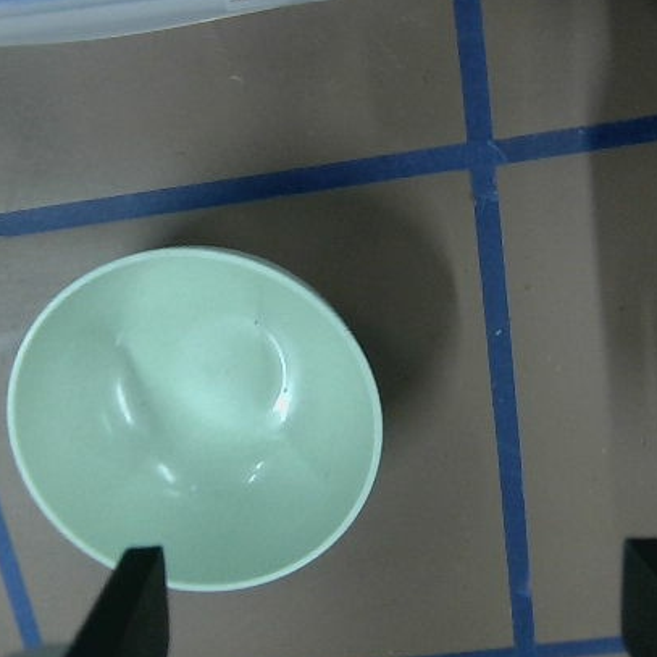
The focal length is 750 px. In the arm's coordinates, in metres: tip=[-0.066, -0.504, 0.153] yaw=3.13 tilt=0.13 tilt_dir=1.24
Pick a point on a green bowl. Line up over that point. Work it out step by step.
Green bowl: pixel (196, 409)
Going straight down, the gripper lands at: (378, 336)
Error right in the image ≈ -0.079 m
Error up in the image ≈ -0.031 m
Image right, in the arm's axes = (cos(yaw), sin(yaw)) = (cos(3.13), sin(3.13)) = (-1.000, 0.012)
Image up, in the arm's axes = (-sin(yaw), cos(yaw)) = (-0.012, -1.000)
Move = error right × image right + error up × image up = -0.079 × (-1.000, 0.012) + (-0.031) × (-0.012, -1.000) = (0.079, 0.030) m
New position = tip + move = (-0.066, -0.504) + (0.079, 0.030) = (0.013, -0.474) m
Length of the move = √(0.079² + 0.030²) = 0.085 m
Lined up before moving (within 0.02 m)? 0.085 ≥ 0.02, so no
